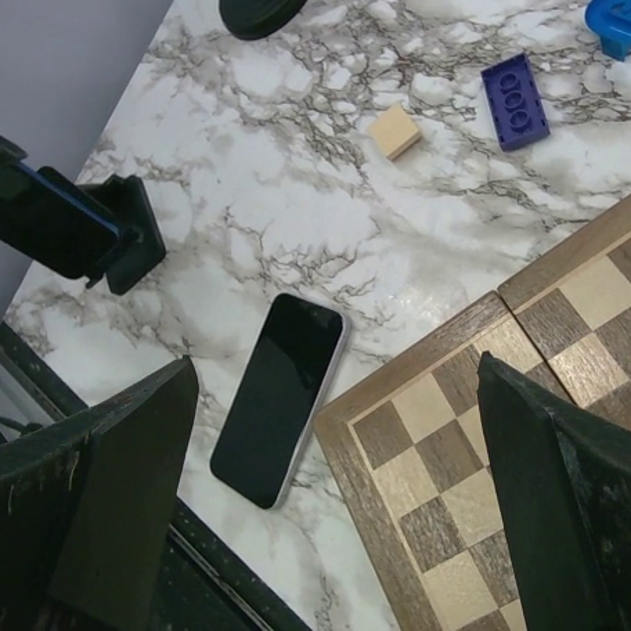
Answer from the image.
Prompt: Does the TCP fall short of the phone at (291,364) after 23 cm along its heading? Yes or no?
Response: no

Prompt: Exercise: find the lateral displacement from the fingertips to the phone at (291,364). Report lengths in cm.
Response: left 4.1 cm

